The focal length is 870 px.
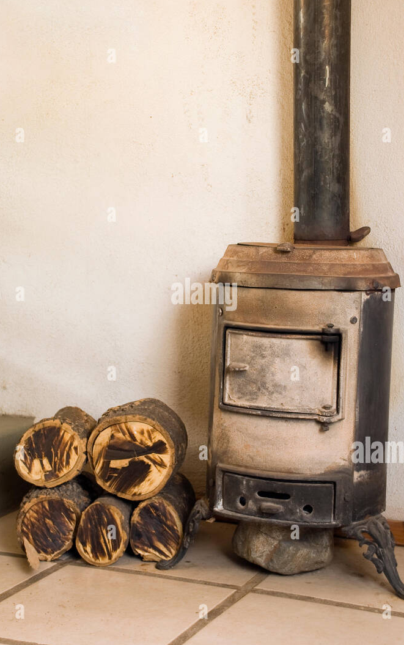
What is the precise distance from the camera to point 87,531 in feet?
9.29

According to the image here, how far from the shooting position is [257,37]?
3.02 metres

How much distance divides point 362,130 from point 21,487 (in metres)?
1.88

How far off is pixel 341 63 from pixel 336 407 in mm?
1065

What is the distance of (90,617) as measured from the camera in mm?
2434

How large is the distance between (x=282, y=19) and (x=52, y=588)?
2.01m

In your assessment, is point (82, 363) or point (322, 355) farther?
point (82, 363)

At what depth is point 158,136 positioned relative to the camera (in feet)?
10.5

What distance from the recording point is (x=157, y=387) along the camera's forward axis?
3.32 meters

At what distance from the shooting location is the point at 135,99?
3234mm

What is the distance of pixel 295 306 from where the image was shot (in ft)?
8.24

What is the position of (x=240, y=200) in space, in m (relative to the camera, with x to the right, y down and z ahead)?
(0.14, -0.44, 3.12)

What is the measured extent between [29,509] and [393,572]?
1167 mm

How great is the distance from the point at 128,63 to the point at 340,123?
93 cm

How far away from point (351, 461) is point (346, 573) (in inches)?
18.5

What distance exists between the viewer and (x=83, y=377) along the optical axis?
11.3 feet

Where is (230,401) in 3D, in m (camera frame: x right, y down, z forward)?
(0.08, 0.24, 2.62)

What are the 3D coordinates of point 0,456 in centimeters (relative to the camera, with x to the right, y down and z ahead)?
(-77, 51, 332)

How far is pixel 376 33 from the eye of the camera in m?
2.85

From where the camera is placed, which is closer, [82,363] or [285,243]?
[285,243]

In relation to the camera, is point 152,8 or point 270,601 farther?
point 152,8
